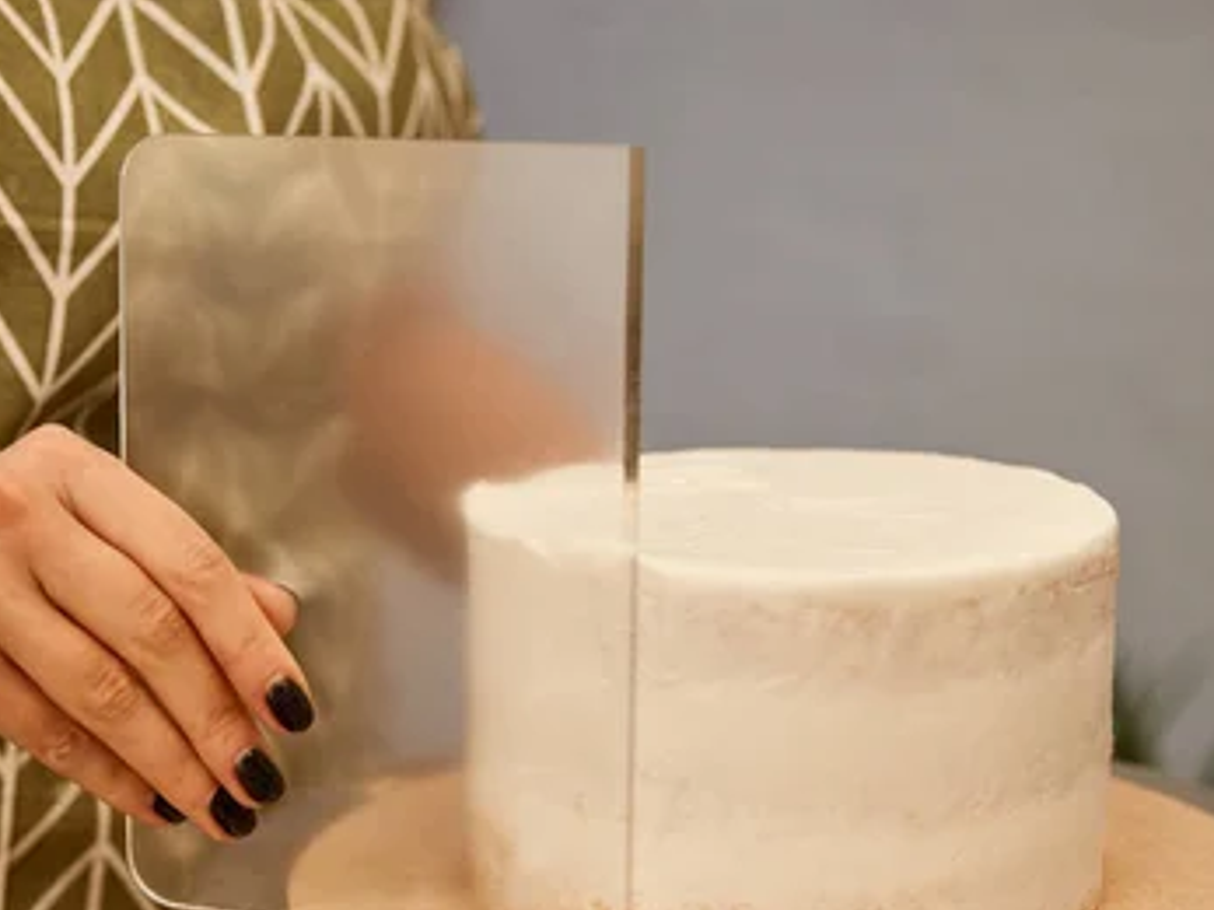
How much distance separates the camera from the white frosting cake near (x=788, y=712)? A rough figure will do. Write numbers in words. Eight hundred forty-two millimetres.
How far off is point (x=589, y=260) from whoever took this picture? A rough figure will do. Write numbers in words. Eight hundred forty-six millimetres.
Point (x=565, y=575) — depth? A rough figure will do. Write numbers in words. Eight hundred sixty-three millimetres.
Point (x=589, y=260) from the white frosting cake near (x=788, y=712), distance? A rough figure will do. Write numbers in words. One hundred twenty-two millimetres.
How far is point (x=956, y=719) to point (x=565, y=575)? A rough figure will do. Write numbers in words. One hundred four millimetres.
